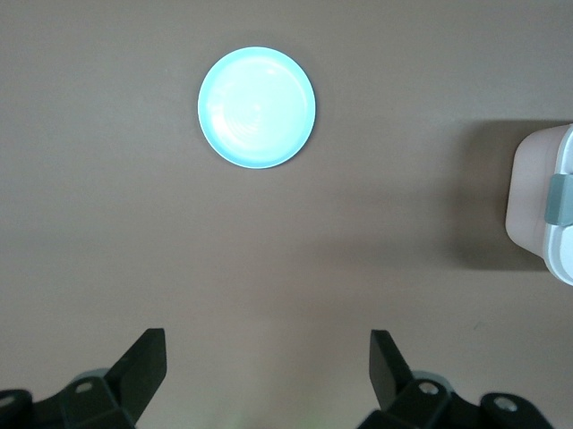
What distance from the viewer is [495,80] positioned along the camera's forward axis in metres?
0.550

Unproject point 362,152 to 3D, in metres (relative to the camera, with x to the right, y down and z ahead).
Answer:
(0.120, -0.109, 0.573)

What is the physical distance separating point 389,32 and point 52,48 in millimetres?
533

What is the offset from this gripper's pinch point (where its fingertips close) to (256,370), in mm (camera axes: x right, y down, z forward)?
(-51, 223, 484)

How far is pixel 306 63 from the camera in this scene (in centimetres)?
54.8

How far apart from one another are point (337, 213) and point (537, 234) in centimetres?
29.1

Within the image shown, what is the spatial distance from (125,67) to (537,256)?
76.6 centimetres

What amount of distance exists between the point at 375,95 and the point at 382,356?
0.506 m

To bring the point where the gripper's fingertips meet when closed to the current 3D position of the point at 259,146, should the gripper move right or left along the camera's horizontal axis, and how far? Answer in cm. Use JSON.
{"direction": "left", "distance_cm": 3.9}

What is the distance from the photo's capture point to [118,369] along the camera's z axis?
0.116 metres

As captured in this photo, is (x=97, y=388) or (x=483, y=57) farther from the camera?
(x=483, y=57)

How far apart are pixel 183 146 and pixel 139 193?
11.2cm

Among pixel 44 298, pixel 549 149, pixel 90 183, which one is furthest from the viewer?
pixel 44 298

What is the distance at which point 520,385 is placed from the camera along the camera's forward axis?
65.1 cm

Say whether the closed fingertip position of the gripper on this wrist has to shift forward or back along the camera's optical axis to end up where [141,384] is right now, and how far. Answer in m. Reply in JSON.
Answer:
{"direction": "back", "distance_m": 0.038}

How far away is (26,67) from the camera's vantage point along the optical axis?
55.3 centimetres

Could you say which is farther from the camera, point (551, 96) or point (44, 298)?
point (44, 298)

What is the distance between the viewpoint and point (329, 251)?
1.983ft

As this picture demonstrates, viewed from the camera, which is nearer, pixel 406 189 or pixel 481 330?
pixel 406 189

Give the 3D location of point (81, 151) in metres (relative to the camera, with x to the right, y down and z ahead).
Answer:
(-0.349, -0.112, 0.576)

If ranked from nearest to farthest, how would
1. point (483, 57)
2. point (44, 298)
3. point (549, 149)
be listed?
point (549, 149)
point (483, 57)
point (44, 298)

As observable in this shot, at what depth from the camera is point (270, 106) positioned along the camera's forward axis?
0.556 meters

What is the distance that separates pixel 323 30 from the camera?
1.770 feet

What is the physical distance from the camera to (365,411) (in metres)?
0.663

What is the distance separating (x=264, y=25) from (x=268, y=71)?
0.072 meters

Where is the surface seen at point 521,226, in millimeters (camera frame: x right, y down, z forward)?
(359, 13, 533)

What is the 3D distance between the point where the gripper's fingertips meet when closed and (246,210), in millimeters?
439
